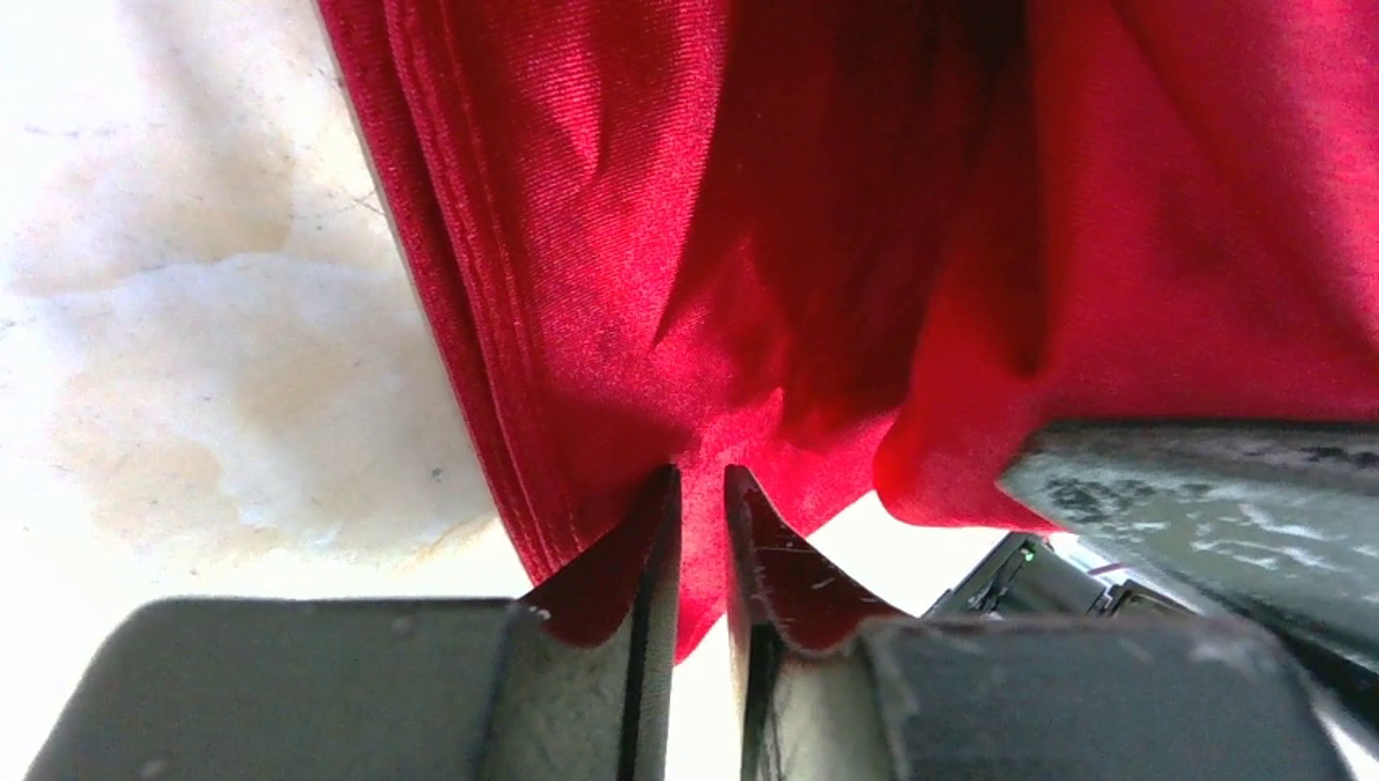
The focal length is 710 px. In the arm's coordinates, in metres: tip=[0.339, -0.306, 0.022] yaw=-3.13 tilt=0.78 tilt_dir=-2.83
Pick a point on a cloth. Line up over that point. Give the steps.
Cloth: at (820, 236)
Spot straight below the gripper: (695, 477)
Offset right in the image ≈ 0.030 m
Offset up in the image ≈ 0.047 m
Image right, in the arm's axes = (cos(yaw), sin(yaw)) = (cos(-3.13), sin(-3.13)) = (-1.000, -0.012)
Image up, in the arm's axes = (-sin(yaw), cos(yaw)) = (0.012, -1.000)
Move = offset right · image right + offset up · image up = 0.030 · (-1.000, -0.012) + 0.047 · (0.012, -1.000) = (-0.029, -0.047) m
Target = tip + move = (0.339, -0.306) + (-0.029, -0.047) = (0.310, -0.353) m
Length of the move = √((-0.029)² + (-0.047)²) = 0.055 m
Lined up before moving (within 0.02 m)? 0.055 ≥ 0.02, so no
